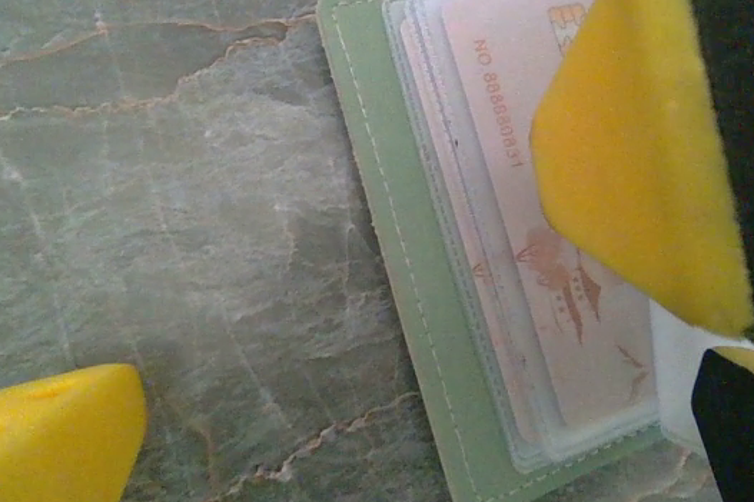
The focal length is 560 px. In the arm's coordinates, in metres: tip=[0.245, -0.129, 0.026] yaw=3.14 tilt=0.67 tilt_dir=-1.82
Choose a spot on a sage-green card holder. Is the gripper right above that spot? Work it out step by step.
Sage-green card holder: at (492, 476)
Going straight down, the gripper lands at: (407, 369)
Error right in the picture ≈ 0.015 m
Error up in the picture ≈ -0.019 m
Picture right, in the arm's axes = (cos(yaw), sin(yaw)) = (cos(3.14), sin(3.14)) = (-1.000, 0.002)
Picture up, in the arm's axes = (-sin(yaw), cos(yaw)) = (-0.002, -1.000)
Move = error right × picture right + error up × picture up = 0.015 × (-1.000, 0.002) + (-0.019) × (-0.002, -1.000) = (-0.015, 0.019) m
Target = tip + move = (0.245, -0.129) + (-0.015, 0.019) = (0.230, -0.110) m
Length of the move = √((-0.015)² + 0.019²) = 0.024 m
Lined up (within 0.02 m)? 0.024 ≥ 0.02, so no
